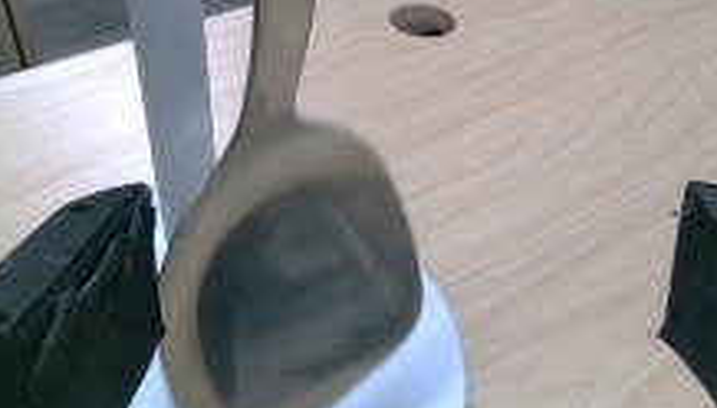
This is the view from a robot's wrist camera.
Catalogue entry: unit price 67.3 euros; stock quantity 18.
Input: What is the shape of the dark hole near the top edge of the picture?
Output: The hole is round.
Input: Could you estimate how far the spot at pixel (67, 136) is from the camera? Use a full sentence.
Output: The spot at pixel (67, 136) lies at roughly 0.403 m from the camera.
Input: Which one's further back, the spot at pixel (67, 278) or the spoon bowl located at (297, 281)? Use a full sentence.
Output: Ranking the spot at pixel (67, 278) and the spoon bowl located at (297, 281) by depth, the farther comes out as the spoon bowl located at (297, 281).
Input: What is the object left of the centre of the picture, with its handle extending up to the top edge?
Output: A large spoon or ladle
Input: What's the depth to the spot at pixel (518, 93)? Use a full sentence.
Output: The estimated depth of the spot at pixel (518, 93) from the camera is 0.458 m.
Input: Who is nearer to the camera, the spot at pixel (370, 64) or the spot at pixel (136, 222)? Use a full sentence.
Output: Of the spot at pixel (136, 222) and the spot at pixel (370, 64), the one nearer the lens is the spot at pixel (136, 222).
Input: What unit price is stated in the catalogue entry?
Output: The stated unit price is 67.3 euros.
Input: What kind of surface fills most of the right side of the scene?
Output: It is a pale surface with a wood-grain pattern.
